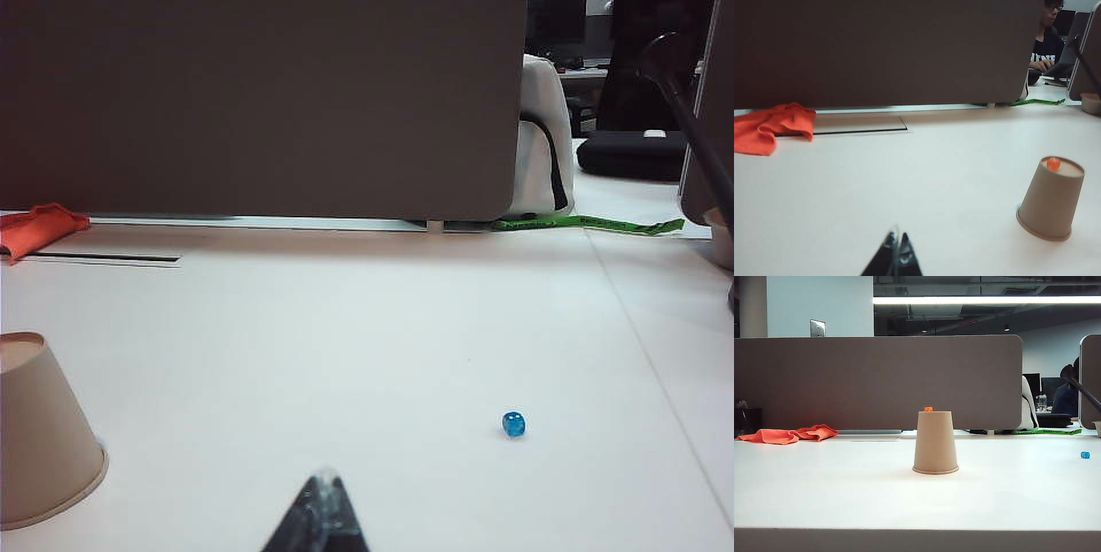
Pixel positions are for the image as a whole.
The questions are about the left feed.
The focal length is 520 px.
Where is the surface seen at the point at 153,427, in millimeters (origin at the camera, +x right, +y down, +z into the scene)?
(-156, 108, 373)

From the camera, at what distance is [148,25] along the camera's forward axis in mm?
658

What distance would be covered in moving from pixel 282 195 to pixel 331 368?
0.361m

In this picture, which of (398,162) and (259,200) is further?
(259,200)

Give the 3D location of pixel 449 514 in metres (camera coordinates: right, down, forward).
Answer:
(0.043, 0.135, 0.295)

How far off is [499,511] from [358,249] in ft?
1.375

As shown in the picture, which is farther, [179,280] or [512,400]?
[179,280]

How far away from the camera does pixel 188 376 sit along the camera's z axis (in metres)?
0.429

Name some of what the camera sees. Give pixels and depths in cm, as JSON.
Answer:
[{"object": "blue die", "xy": [514, 425], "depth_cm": 34.7}, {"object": "cup", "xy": [40, 431], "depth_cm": 29.4}]

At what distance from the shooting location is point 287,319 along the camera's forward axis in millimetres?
511

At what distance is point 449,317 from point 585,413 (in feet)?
0.537

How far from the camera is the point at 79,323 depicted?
20.52 inches

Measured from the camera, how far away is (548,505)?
0.298m

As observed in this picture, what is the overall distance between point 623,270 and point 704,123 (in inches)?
7.50

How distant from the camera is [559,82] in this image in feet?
2.231

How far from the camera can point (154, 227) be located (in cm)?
78.9

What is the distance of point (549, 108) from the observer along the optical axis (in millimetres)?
682
